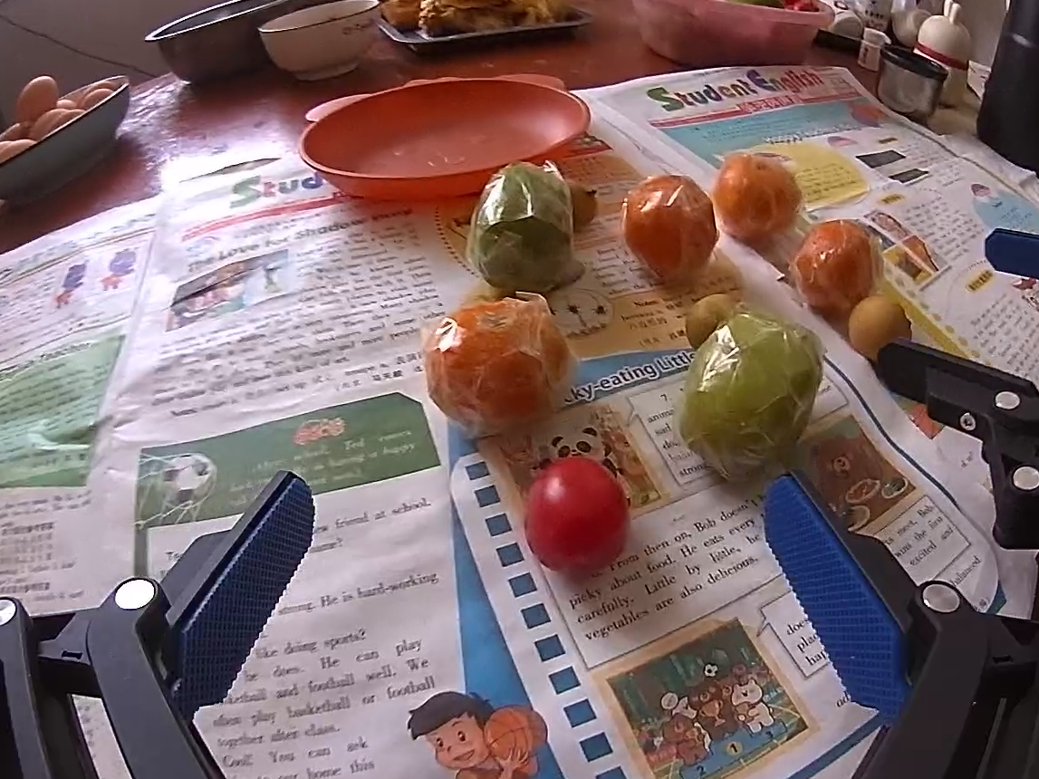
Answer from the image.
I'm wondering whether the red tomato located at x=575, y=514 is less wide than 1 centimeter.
No.
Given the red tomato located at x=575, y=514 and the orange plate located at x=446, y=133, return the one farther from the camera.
orange plate
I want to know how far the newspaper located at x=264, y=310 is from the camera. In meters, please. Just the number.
0.208
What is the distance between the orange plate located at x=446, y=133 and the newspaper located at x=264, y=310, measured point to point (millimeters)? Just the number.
169
